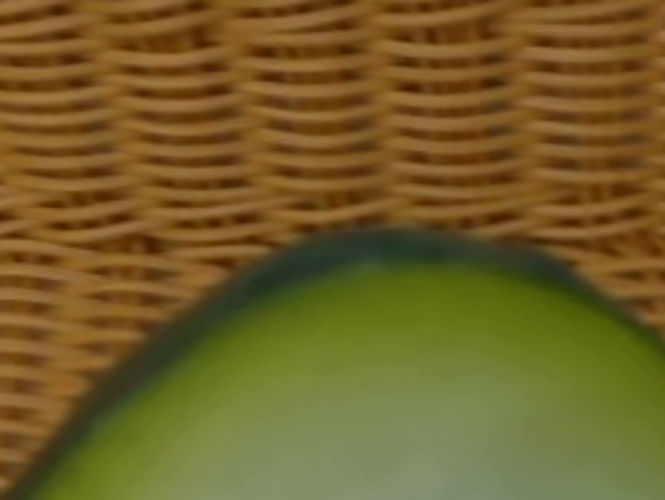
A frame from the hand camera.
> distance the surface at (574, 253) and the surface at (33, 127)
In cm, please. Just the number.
10.1
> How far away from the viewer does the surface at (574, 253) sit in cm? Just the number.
27.4
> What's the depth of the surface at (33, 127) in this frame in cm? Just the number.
26.7
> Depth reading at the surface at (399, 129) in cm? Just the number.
26.2
